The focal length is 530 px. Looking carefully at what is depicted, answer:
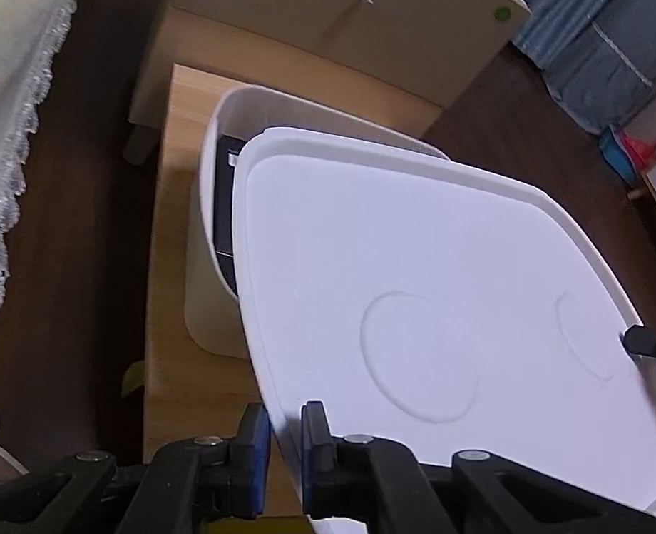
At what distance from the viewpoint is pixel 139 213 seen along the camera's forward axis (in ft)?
2.335

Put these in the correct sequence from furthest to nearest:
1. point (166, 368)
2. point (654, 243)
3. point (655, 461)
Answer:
point (654, 243) > point (166, 368) > point (655, 461)

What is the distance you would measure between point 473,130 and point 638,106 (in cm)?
110.7

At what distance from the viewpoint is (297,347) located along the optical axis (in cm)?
17.7

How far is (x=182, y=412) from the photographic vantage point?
0.392 metres

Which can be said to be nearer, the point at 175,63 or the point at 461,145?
the point at 175,63

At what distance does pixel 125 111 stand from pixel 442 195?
0.687 meters

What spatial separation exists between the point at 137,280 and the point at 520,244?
503 mm

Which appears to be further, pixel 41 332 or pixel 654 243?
pixel 654 243

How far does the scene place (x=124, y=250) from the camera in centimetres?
66.7

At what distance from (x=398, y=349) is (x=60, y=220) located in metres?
0.588

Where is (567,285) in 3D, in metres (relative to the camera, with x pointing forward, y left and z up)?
(0.297, -0.143, -0.009)

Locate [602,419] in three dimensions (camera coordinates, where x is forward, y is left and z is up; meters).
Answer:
(0.240, -0.141, -0.075)

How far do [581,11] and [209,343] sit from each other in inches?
90.32

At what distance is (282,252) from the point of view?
0.201 m

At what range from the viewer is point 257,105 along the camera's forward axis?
1.534ft

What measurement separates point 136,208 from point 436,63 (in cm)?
44.7

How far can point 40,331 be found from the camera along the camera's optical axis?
21.61 inches

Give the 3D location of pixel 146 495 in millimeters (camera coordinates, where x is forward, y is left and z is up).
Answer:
(76, 28, -36)

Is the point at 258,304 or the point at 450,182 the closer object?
the point at 258,304

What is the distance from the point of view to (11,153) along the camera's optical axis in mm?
454

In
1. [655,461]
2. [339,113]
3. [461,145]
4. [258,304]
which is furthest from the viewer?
[461,145]

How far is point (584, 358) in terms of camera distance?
26.2 cm
